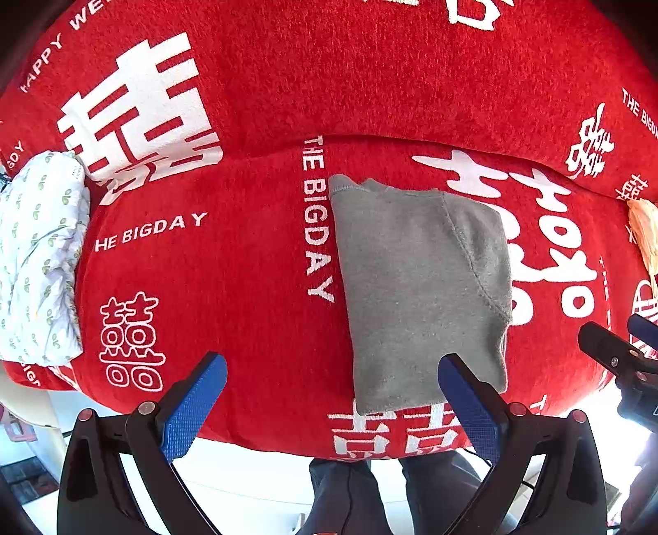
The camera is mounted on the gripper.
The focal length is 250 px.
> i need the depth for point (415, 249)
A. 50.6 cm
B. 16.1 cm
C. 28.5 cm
C
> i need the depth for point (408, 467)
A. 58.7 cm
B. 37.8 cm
B
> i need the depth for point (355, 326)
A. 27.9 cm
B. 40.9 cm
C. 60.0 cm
A
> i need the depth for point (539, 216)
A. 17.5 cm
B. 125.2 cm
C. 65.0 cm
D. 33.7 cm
D
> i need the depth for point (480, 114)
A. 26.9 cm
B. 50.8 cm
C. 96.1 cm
A
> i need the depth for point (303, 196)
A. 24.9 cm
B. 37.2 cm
B
